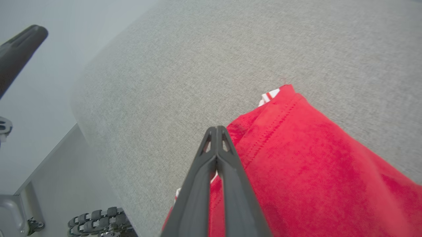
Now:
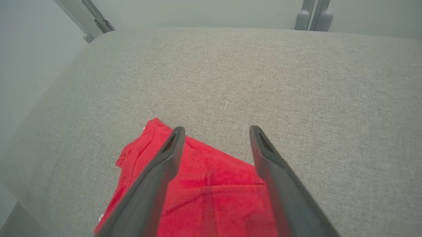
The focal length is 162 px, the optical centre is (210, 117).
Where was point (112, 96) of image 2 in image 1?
[215, 43]
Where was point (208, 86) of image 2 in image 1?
[373, 62]
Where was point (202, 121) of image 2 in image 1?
[364, 113]
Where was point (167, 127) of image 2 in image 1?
[311, 104]
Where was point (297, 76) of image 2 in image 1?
out of view
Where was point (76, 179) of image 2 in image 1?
[154, 130]
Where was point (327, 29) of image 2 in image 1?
out of view
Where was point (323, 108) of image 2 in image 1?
out of view
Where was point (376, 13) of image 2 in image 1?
out of view
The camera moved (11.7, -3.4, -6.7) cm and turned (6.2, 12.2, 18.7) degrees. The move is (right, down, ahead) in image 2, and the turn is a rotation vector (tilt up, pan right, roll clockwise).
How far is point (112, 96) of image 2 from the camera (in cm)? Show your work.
Same point in image 1: (215, 43)
Lens distortion: small
Without the rotation = (215, 43) rotated by (-6.2, -12.2, -18.7) degrees = (160, 69)
Shift in x = 160 - 112 = 48 px
Pixels from centre = 160 - 210 = -50 px
Depth = (focal length × move right - pixels from centre × move ahead) / shift = (162 × 11.7 - (-50) × (-6.7)) / 48 = (1895.4 - 335) / 48 = 1560.4 / 48 = 32.5 cm
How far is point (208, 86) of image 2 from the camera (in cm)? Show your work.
Same point in image 1: (373, 62)
Lens distortion: too large to triangulate
Estimated depth ≈ 27.6 cm
